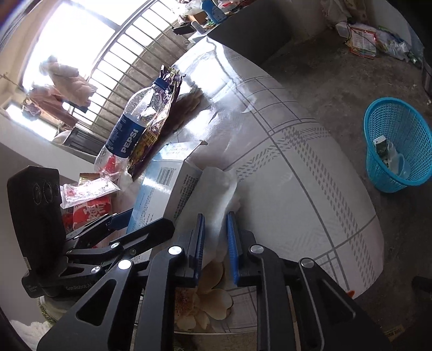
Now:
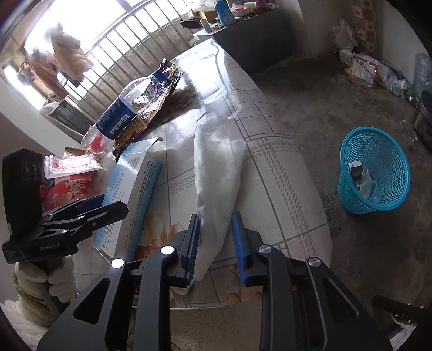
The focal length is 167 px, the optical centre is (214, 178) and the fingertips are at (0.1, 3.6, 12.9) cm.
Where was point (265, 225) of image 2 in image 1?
[309, 232]
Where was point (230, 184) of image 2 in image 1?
[262, 186]
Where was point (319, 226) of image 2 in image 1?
[369, 221]
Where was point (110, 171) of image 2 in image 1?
[129, 190]
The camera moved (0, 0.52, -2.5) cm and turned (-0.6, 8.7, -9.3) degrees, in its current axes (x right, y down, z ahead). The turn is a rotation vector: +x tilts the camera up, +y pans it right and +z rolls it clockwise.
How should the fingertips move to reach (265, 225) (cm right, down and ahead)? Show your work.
In image 1: (309, 232)
Lens distortion: too large to triangulate
Depth ≈ 12.2 cm
Right of the camera ≈ 4.0 cm
Down from the camera ≈ 3.6 cm
Offset = (right, down, depth) - fingertips = (4.0, 3.6, 12.2) - (0.1, 3.6, 12.9) = (3.9, 0.0, -0.7) cm
Between the fingers? maybe
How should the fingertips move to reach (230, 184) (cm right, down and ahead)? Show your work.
In image 1: (262, 186)
Lens distortion: small
Corrected for the turn = (262, 186) rotated by (0.6, -8.7, 9.3) degrees = (234, 189)
Shift in y = 189 - 184 = 5 px, too small to triangulate
Depth ≈ 13.6 cm
Right of the camera = (x - centre x) * depth / focal length = (230 - 214) * 13.6 / 167 = 1.3 cm
Down from the camera = (y - centre y) * depth / focal length = (184 - 178) * 13.6 / 167 = 0.5 cm
Offset = (right, down, depth) - fingertips = (1.3, 0.5, 13.6) - (0.1, 3.6, 12.9) = (1.2, -3.1, 0.7) cm
Between the fingers? no
